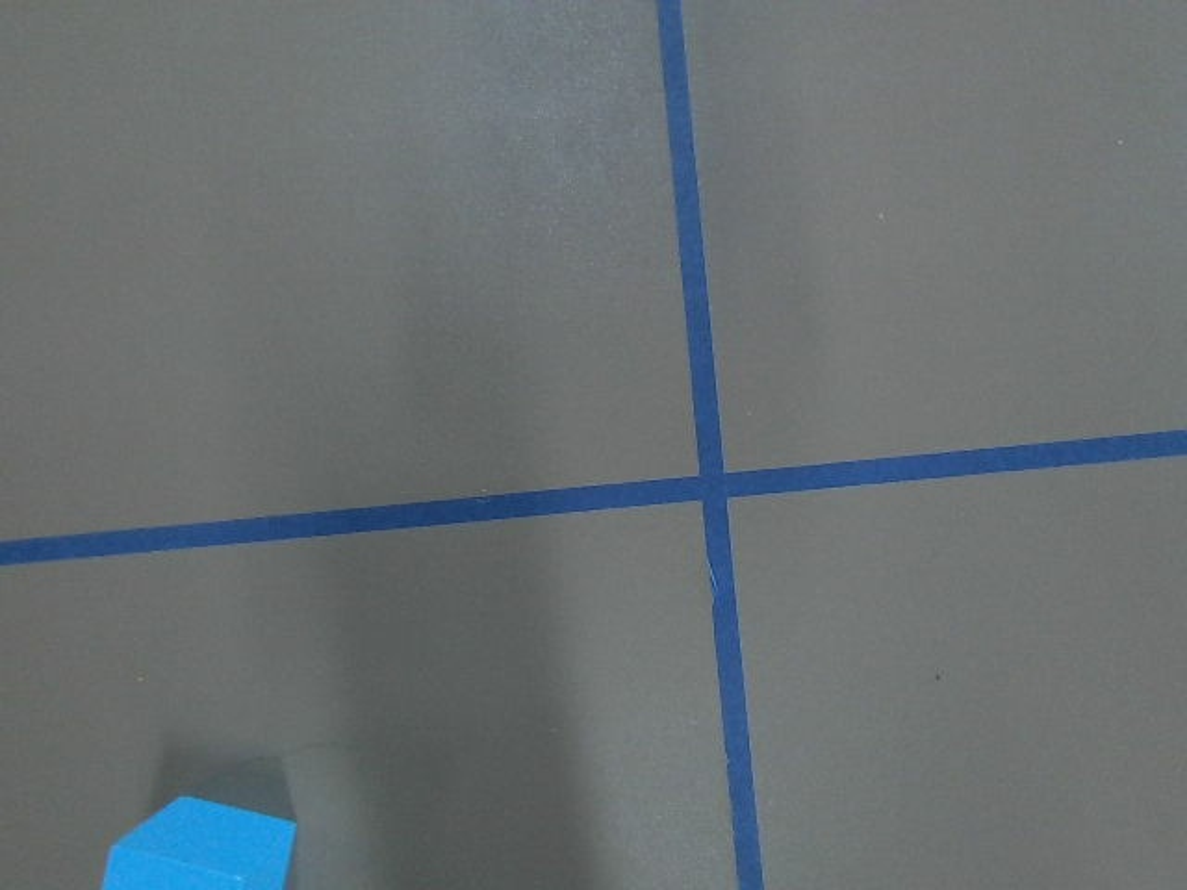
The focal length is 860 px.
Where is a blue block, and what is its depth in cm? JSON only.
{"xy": [199, 844], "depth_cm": 31.3}
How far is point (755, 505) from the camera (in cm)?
34.7
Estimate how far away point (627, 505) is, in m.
0.349
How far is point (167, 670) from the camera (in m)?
0.353
